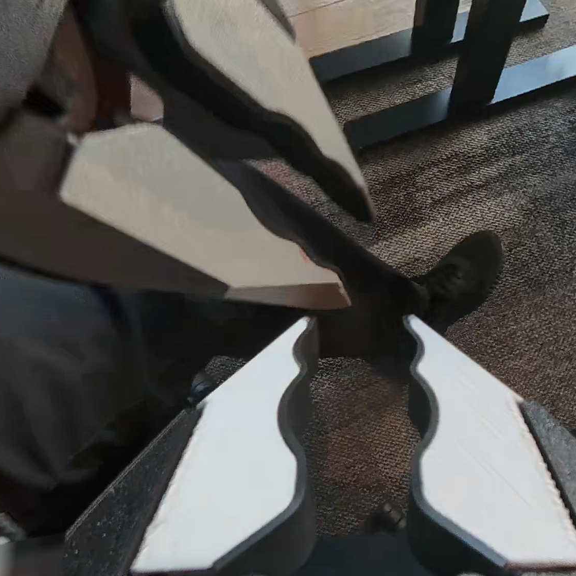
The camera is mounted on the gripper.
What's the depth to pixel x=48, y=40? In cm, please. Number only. 8.9
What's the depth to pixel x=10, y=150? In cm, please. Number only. 8.7
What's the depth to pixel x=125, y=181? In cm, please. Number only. 9.9
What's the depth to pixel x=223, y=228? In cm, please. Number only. 11.4
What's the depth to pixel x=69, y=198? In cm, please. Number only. 9.2
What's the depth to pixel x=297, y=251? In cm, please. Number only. 13.1
